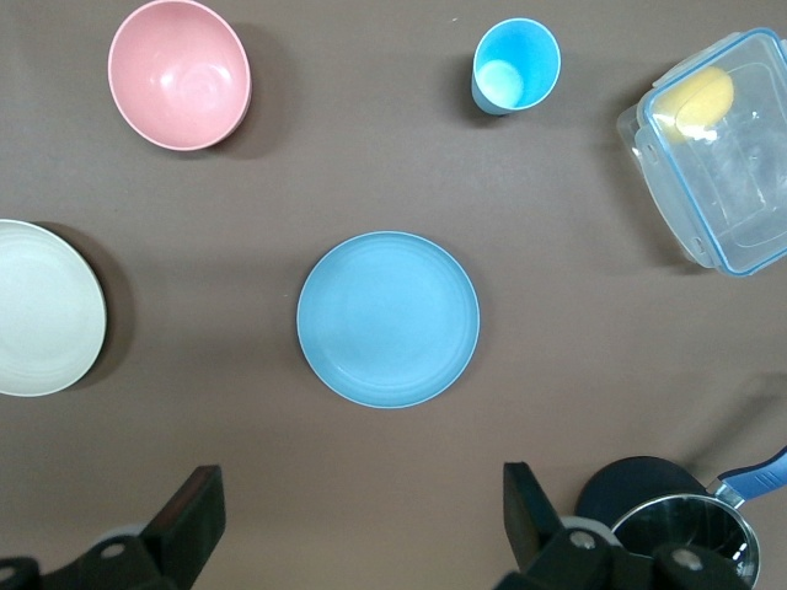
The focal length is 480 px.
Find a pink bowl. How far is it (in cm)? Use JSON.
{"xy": [178, 64], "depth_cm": 48.2}
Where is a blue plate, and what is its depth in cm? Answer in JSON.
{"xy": [389, 320], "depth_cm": 53.9}
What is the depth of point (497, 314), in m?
0.541
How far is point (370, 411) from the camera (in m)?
0.562
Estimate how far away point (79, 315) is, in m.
0.536
